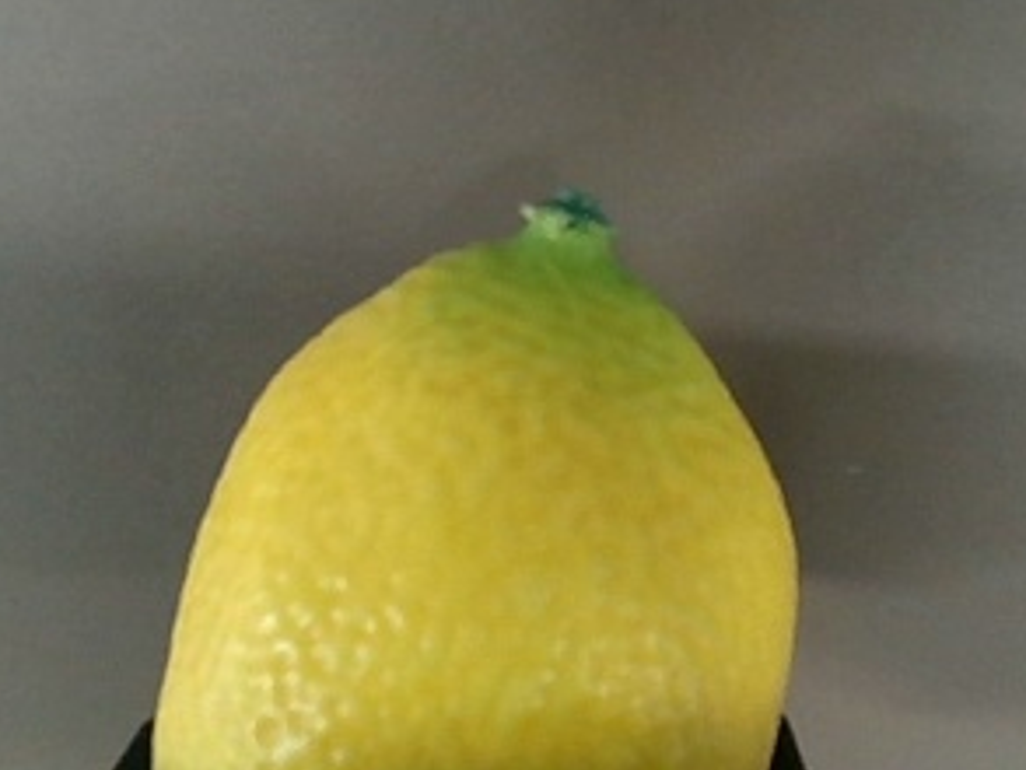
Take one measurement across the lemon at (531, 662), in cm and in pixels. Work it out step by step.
True size ≈ 5.6 cm
Edge pixels: (186, 576), (774, 723)
Size in the image = √((774 - 186)² + (723 - 576)²) = 606 px
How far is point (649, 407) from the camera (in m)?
0.127
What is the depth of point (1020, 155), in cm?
16.1
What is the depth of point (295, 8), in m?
0.176
